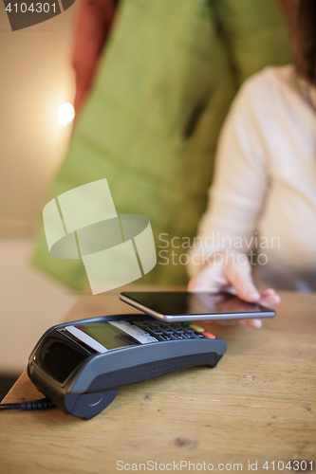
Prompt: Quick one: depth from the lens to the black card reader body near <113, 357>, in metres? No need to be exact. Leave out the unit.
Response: 0.31

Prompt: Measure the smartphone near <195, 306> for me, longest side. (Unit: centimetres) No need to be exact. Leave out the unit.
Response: 15

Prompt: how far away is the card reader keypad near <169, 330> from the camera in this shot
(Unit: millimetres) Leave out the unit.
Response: 371

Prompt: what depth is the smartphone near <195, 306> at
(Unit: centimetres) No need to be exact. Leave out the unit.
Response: 41

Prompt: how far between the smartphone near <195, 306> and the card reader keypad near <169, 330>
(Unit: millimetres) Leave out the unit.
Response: 50

